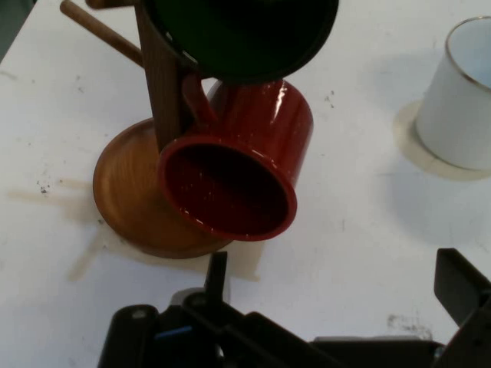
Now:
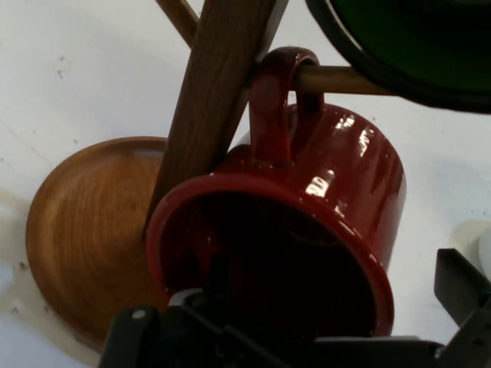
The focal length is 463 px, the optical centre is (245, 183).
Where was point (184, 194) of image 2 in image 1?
[166, 154]
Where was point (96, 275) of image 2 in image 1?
[144, 215]
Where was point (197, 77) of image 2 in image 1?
[153, 86]
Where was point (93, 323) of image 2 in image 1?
[150, 241]
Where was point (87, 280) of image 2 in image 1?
[139, 219]
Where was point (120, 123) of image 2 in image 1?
[131, 113]
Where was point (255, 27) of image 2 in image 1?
[171, 53]
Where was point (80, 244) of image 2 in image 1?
[129, 200]
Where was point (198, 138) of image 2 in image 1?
[169, 118]
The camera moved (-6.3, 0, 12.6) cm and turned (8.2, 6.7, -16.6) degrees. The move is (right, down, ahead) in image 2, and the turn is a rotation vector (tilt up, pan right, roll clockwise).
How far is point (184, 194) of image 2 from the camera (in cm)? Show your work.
Same point in image 1: (166, 154)
Lens distortion: small
Without the rotation = (166, 154) rotated by (-8.2, -6.7, 16.6) degrees = (112, 190)
Disparity in x = 112 − 184 = -72 px
Pixels from centre = 112 − 245 = -133 px
Depth = (focal length × move right − pixels from centre × move ahead) ÷ disparity = (463 × (-6.3) − (-133) × 12.6) ÷ (-72) = (-2916.9 − (-1675.8)) ÷ (-72) = -1241.1 ÷ (-72) = 17.2 cm
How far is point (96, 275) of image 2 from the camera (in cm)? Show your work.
Same point in image 1: (144, 215)
Lens distortion: small
Without the rotation = (144, 215) rotated by (-8.2, -6.7, 16.6) degrees = (69, 244)
Disparity in y = 244 − 275 = -31 px
Pixels from centre = 244 − 183 = 61 px
Depth = (focal length × move down − pixels from centre × move ahead) ÷ disparity = (463 × 0 − 61 × 12.6) ÷ (-31) = (0 − 768.6) ÷ (-31) = -768.6 ÷ (-31) = 24.8 cm
